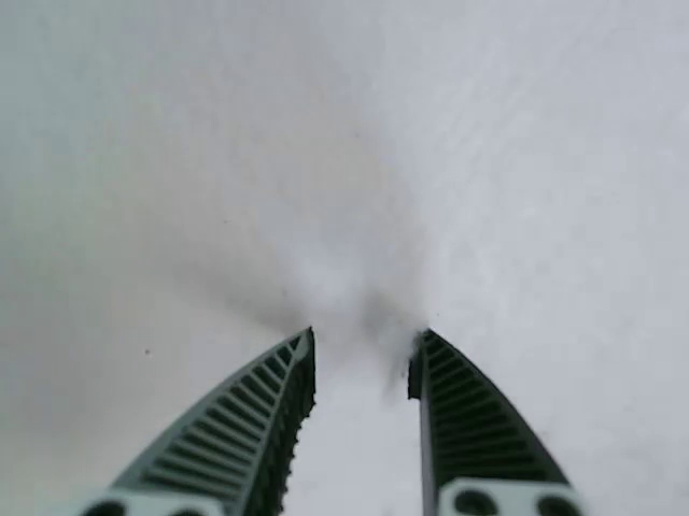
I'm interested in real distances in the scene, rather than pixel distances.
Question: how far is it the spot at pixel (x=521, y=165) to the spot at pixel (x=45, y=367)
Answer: 13.8 cm

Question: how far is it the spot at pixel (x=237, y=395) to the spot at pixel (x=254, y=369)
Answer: 0.8 cm

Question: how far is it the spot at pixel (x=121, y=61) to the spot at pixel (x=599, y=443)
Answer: 17.1 cm

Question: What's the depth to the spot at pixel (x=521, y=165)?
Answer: 12.5 cm

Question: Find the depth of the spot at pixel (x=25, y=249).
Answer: 12.4 cm

